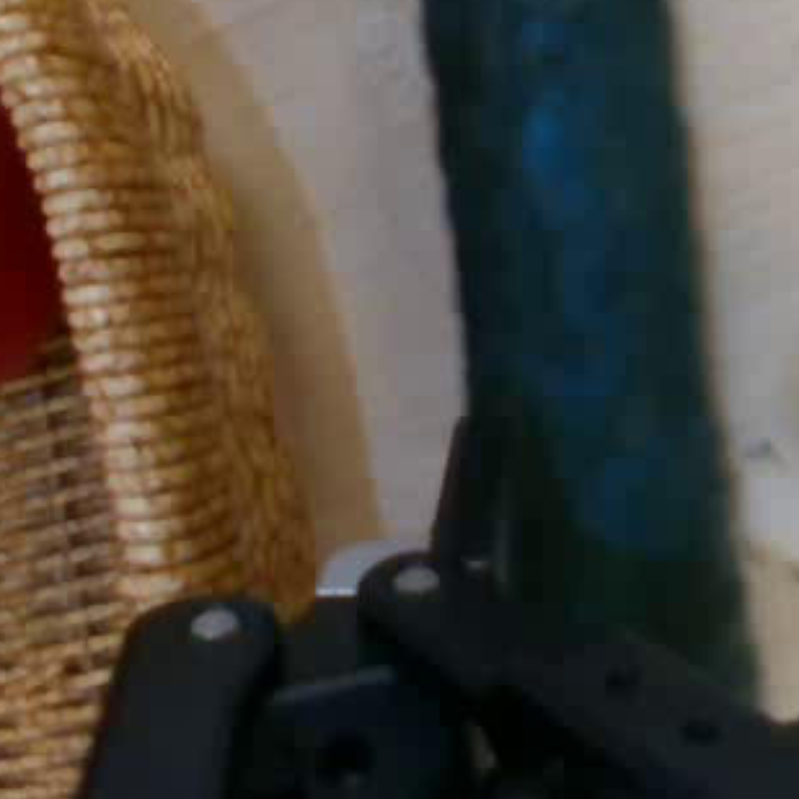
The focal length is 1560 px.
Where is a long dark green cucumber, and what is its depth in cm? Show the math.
Pixel: (549, 32)
Edges: (440, 144), (679, 114)
Apparent size = sqrt((679 - 440)^2 + (144 - 114)^2) = 241 px
Physical size ≈ 4.1 cm
Distance from the camera = focal length * physical size / apparent size = 1560 * 4.1 / 241 = 26.5 cm
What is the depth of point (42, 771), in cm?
28.0
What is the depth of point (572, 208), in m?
0.252
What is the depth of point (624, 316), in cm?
24.9
